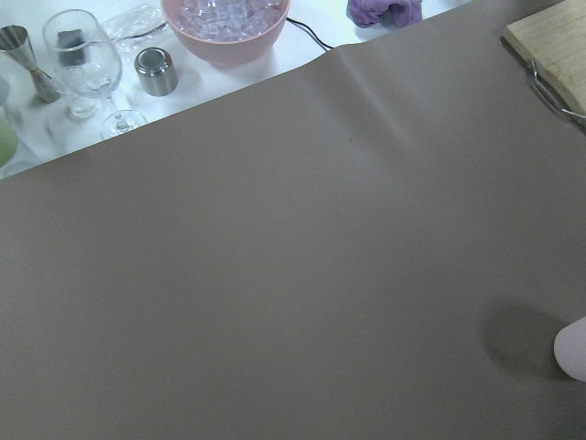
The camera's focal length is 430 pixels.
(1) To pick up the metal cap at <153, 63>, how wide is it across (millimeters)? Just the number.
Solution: 52
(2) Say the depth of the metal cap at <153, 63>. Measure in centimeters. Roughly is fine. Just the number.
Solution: 61
